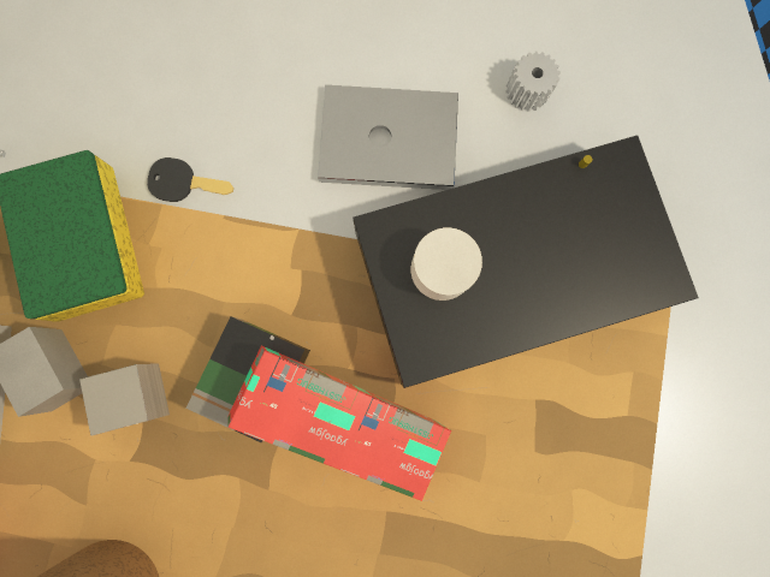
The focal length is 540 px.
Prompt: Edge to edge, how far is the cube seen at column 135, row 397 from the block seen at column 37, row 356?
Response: about 0.4 inches

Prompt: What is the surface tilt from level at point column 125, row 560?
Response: about 89 degrees

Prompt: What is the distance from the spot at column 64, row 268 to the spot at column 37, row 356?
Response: about 1.9 inches

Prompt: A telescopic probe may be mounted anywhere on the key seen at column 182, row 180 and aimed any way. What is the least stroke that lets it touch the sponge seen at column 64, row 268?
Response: about 0.7 inches

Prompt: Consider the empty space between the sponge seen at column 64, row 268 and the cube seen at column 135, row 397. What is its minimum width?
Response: about 1.6 inches

